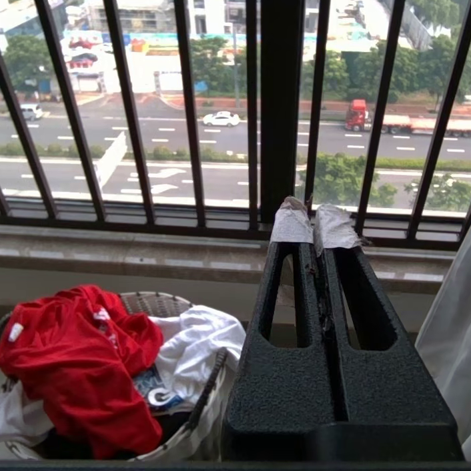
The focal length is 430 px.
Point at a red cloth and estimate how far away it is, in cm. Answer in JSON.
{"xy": [75, 355], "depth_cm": 68.9}
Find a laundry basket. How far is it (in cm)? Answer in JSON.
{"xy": [191, 445], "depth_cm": 70.2}
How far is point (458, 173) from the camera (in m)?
0.995
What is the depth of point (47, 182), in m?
1.032
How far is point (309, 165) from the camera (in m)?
0.949
